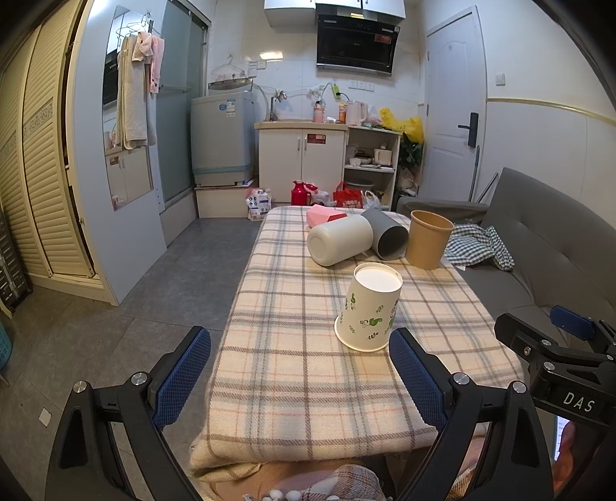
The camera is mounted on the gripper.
Facing the same way as the lens, would the brown cup near (431, 230) be off to your left or right? Answer: Right.
Taking x to grow rightward, would the offset dx = x_object - x_centre for the brown cup near (431, 230) be negative or positive? Answer: Positive.
